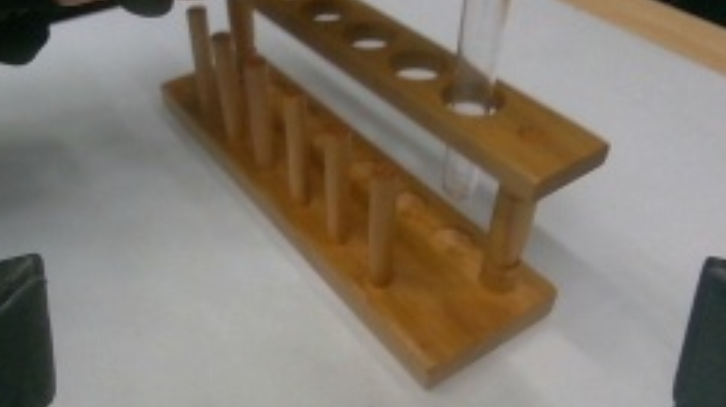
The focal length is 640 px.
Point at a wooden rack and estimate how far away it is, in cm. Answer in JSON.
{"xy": [435, 281], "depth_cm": 26.2}
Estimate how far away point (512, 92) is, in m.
0.23
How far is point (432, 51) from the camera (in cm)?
25.2
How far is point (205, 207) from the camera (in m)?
0.32
